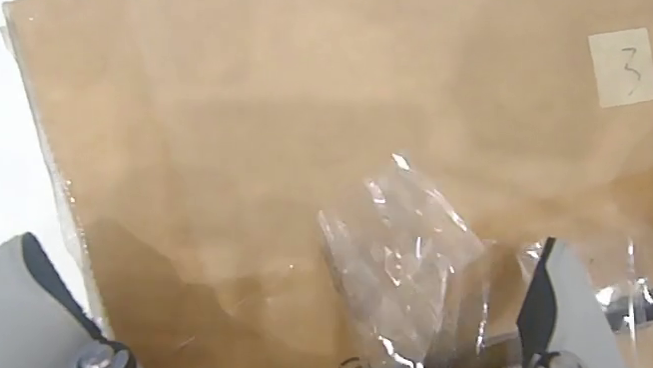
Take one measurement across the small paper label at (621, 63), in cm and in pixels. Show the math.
Actual size ≈ 2.1 cm
Endpoints: (616, 30), (629, 105)
Size in pixels = √((629 − 616)² + (105 − 30)²) = 76 px
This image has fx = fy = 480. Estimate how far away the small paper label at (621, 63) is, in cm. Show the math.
Depth = focal length × actual size / size in pixels = 480 × 2.1 / 76 = 13.3 cm
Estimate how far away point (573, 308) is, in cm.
9.9
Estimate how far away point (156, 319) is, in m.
0.119
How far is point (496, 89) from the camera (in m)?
0.124
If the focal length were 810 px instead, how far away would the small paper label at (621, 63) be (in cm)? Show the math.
Depth = focal length × actual size / size in pixels = 810 × 2.1 / 76 = 22.4 cm
